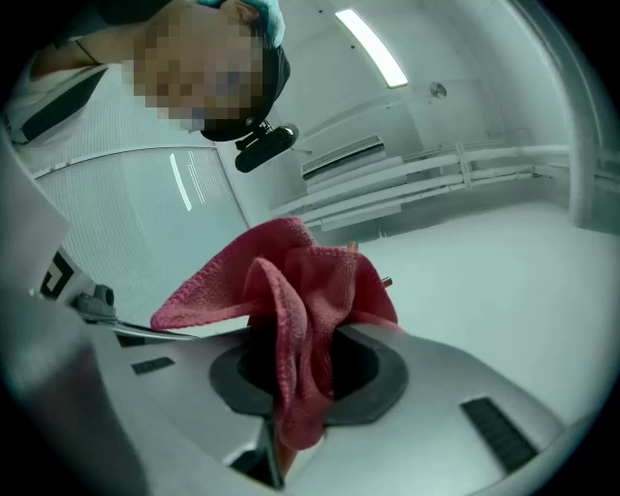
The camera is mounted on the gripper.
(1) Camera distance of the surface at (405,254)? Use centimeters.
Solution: The camera sees the surface at (405,254) at a depth of 85.8 cm.
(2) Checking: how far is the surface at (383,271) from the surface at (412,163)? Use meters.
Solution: The distance of the surface at (383,271) from the surface at (412,163) is about 0.926 m.
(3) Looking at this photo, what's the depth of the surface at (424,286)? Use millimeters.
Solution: From the viewpoint of this photo, the surface at (424,286) is 576 mm away.
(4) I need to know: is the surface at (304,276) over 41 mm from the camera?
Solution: Yes
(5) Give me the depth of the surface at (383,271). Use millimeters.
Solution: Looking through the camera, the surface at (383,271) is about 813 mm away.
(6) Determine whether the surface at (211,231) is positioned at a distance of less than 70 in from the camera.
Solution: Yes
